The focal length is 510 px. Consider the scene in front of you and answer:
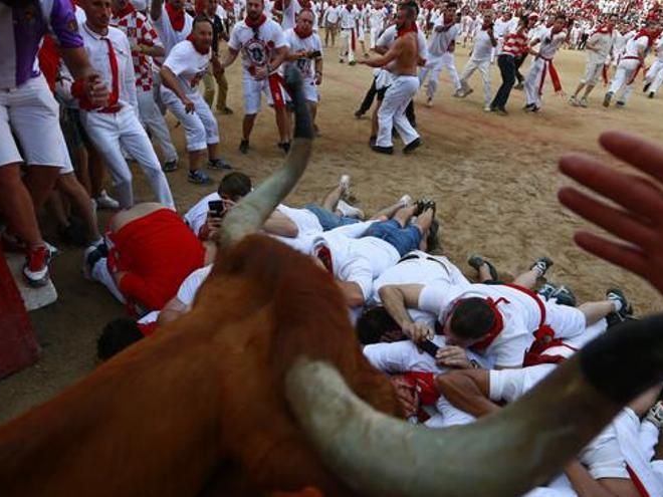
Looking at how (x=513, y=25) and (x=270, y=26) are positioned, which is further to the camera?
(x=513, y=25)

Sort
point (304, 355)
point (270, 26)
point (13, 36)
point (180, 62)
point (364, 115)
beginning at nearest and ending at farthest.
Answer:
point (304, 355) < point (13, 36) < point (180, 62) < point (270, 26) < point (364, 115)

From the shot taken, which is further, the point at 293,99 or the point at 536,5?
the point at 536,5

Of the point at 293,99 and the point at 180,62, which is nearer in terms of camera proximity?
the point at 293,99

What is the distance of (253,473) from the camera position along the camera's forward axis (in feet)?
4.34

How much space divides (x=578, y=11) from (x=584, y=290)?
47.8m

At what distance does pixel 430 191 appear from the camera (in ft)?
27.8

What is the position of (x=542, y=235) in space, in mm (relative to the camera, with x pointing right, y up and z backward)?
(2976, 184, -7308)

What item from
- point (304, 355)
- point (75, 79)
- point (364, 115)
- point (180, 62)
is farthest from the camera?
point (364, 115)

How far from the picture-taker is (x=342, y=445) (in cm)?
109

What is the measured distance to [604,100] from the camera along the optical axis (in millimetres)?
17005

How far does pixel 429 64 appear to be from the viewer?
1390 centimetres

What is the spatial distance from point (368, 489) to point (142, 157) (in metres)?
5.53

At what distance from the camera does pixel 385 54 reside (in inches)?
395

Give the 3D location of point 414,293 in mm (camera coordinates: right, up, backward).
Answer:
(713, -391, -4439)

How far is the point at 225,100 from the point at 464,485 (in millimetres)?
11776

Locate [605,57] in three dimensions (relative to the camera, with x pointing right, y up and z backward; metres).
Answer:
(8.35, 5.83, -15.90)

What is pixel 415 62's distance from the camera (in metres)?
9.77

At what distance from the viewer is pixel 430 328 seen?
13.8 feet

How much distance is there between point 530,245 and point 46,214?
632cm

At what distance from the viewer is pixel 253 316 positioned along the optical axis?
58.0 inches

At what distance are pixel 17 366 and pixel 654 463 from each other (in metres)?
4.73

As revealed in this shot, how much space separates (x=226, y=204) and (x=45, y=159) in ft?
5.12
